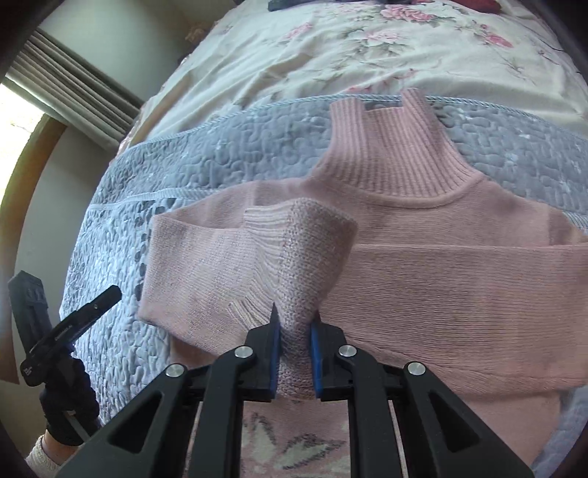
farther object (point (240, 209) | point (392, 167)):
point (240, 209)
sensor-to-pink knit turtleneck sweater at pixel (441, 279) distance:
15.9 centimeters
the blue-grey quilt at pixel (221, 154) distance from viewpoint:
28.7 centimeters
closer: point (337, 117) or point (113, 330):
point (337, 117)
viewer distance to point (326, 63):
30.3 centimeters
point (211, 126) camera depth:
33.1 centimeters
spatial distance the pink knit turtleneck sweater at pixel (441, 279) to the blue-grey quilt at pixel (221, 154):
30.6 centimeters
